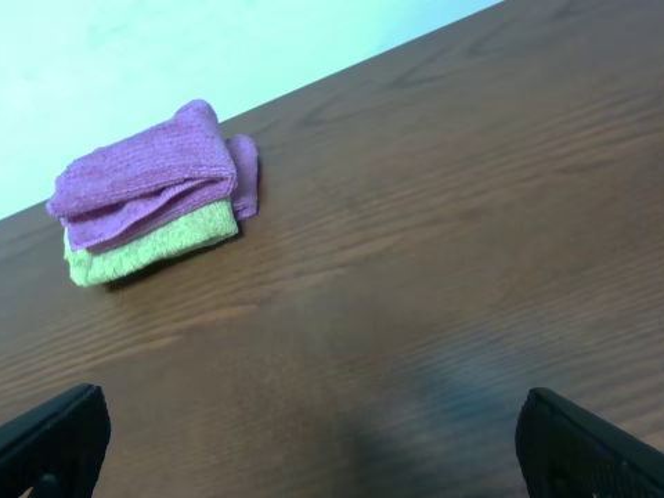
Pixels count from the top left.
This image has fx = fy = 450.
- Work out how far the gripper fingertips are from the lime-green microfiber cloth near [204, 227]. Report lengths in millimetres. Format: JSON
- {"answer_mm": 299}
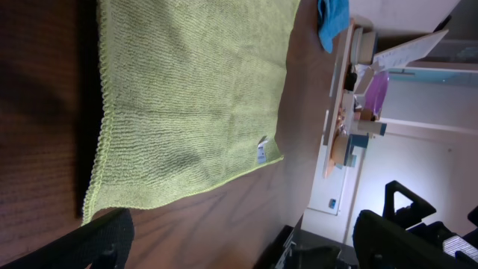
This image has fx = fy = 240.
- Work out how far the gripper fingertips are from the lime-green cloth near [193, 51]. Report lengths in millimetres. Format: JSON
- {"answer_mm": 130}
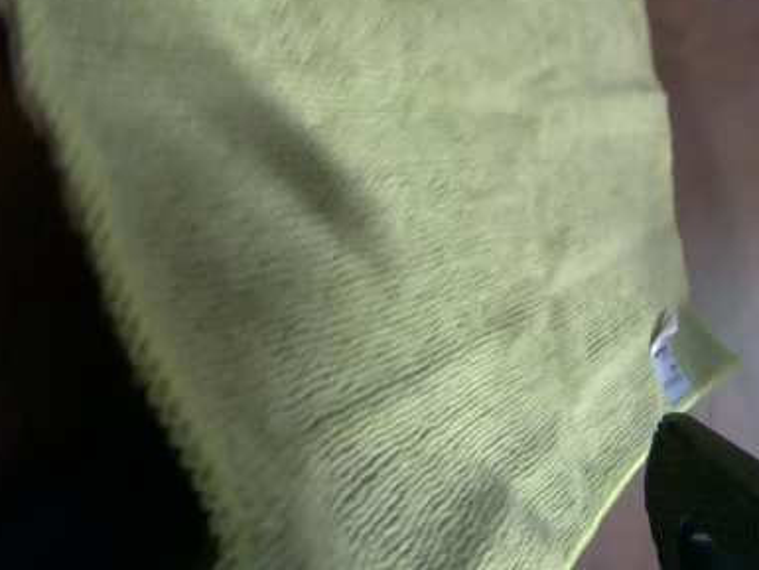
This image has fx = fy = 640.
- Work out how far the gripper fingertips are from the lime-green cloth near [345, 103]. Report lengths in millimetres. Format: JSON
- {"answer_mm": 71}
